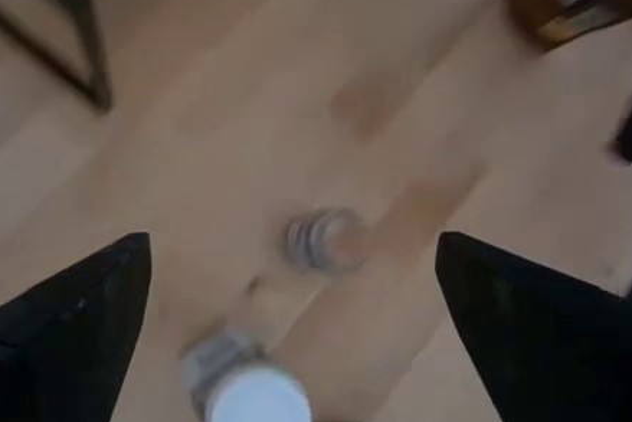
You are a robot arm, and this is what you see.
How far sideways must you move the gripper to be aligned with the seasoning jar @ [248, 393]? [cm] Roughly 1.3 cm left.
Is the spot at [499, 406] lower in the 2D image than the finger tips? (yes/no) Yes.
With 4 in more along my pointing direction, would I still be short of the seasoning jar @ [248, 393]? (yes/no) no
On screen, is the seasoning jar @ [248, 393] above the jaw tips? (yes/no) No.
